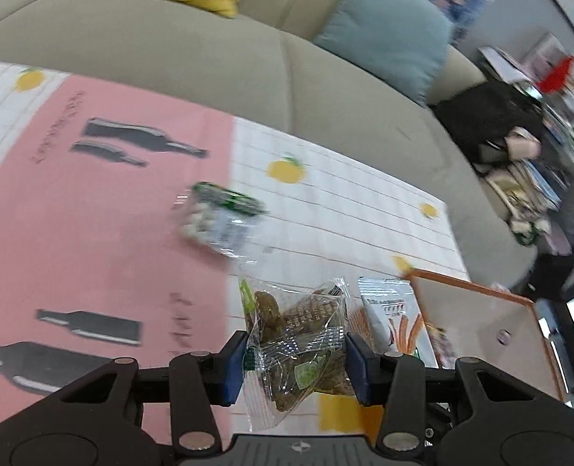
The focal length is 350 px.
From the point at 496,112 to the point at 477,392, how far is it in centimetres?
125.7

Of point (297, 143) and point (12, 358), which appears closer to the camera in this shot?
point (12, 358)

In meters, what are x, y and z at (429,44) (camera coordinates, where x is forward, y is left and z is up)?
(1.037, -0.502, 0.690)

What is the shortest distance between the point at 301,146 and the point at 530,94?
1326mm

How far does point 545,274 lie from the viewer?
1.11 metres

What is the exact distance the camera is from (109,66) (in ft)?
1.60

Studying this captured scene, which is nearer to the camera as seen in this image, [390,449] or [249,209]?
[390,449]

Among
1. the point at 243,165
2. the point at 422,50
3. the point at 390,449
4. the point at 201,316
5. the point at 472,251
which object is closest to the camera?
the point at 390,449

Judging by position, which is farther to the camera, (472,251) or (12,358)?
(472,251)

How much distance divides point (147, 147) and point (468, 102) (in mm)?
1129

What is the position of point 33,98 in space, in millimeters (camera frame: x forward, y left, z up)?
(369, 362, 199)

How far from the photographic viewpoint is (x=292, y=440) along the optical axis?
2.28 inches

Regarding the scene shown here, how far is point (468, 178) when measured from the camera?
3.066ft

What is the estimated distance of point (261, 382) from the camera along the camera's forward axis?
13.2 centimetres

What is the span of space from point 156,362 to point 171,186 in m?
0.21

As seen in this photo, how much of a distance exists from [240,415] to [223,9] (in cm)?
92.8

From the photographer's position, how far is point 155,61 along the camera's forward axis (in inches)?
21.57

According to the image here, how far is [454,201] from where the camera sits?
2.711ft

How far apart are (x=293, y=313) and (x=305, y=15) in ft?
3.89

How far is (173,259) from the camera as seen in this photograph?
1.113 feet

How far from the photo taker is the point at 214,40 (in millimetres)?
683

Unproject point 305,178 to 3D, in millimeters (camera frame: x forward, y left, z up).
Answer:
(532, -28, 84)

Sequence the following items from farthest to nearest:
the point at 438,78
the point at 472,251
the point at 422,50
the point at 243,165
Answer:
the point at 438,78
the point at 422,50
the point at 472,251
the point at 243,165
